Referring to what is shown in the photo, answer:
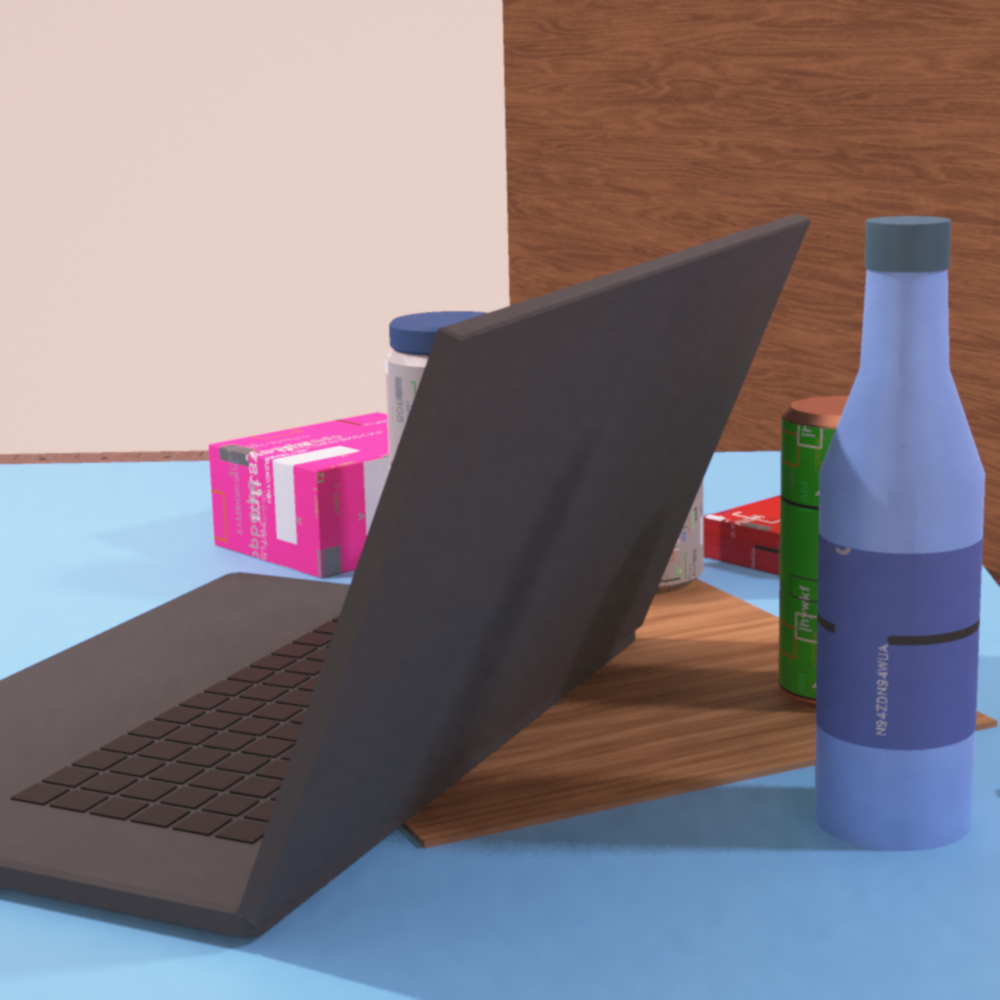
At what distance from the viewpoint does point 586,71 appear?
211.61 inches

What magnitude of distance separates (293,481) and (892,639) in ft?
1.572

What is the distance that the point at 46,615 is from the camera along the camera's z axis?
3.385 feet

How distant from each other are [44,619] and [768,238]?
1.478ft

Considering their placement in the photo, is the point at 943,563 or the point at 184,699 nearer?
the point at 943,563

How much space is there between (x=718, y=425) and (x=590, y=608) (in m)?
0.117

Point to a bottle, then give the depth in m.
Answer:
(900, 566), 0.686 m

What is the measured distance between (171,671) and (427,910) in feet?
0.849

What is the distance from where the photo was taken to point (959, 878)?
0.688m

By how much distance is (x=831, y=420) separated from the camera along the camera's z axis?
0.819 m

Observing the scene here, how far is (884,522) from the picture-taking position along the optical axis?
26.93 inches

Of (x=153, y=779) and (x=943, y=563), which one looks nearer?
(x=943, y=563)

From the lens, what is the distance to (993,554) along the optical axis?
13.547 feet

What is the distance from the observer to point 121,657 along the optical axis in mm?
911

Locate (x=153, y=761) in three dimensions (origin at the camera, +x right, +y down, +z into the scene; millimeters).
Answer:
(-141, 106, 776)

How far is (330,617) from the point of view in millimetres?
966

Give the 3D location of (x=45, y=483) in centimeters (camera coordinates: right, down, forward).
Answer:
(-31.9, -1.2, 134.1)

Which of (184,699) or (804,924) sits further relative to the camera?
(184,699)
